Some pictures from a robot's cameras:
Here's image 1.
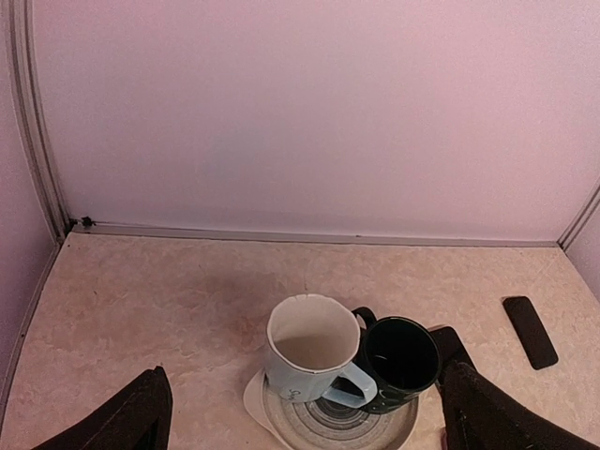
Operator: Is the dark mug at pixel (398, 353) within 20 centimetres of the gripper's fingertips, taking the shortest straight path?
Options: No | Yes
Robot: No
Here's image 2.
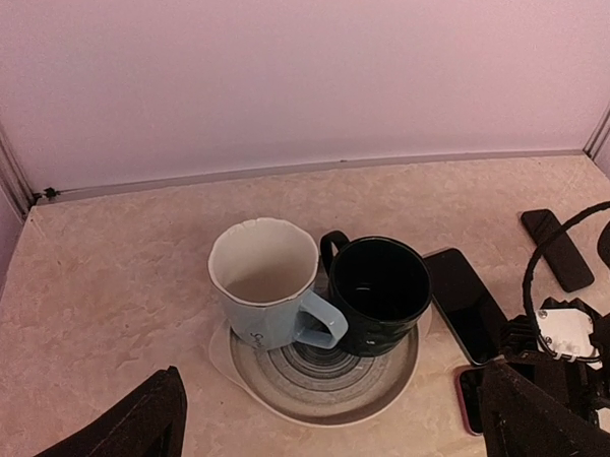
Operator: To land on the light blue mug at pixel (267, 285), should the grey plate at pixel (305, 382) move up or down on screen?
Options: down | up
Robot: up
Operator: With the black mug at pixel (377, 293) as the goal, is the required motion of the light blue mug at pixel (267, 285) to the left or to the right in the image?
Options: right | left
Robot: right
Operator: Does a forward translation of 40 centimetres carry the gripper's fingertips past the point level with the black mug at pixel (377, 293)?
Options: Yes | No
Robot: Yes
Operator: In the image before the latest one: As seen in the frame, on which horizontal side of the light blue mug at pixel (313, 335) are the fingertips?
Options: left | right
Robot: left
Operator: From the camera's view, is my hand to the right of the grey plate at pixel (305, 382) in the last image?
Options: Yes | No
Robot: Yes
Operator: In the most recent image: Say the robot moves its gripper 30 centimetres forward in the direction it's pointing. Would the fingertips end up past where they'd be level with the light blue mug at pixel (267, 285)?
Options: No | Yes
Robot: Yes
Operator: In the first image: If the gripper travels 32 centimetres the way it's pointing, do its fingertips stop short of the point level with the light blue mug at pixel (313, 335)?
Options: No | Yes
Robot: No
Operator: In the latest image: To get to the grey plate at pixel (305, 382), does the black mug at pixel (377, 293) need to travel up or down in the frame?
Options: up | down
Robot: down
